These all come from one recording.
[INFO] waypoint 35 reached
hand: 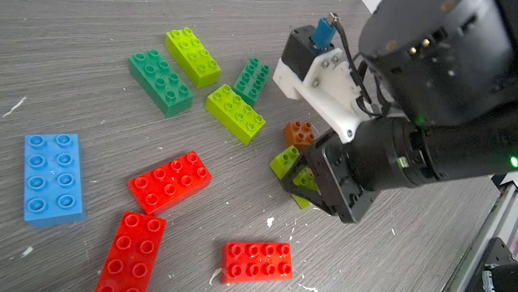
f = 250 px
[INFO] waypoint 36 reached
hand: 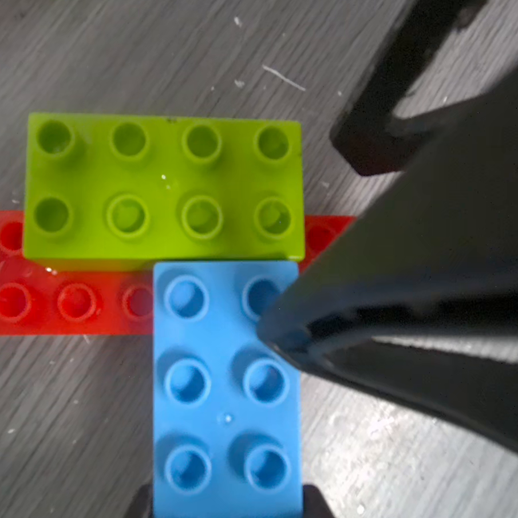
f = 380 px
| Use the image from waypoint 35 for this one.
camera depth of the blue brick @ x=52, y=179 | 7 inches. |
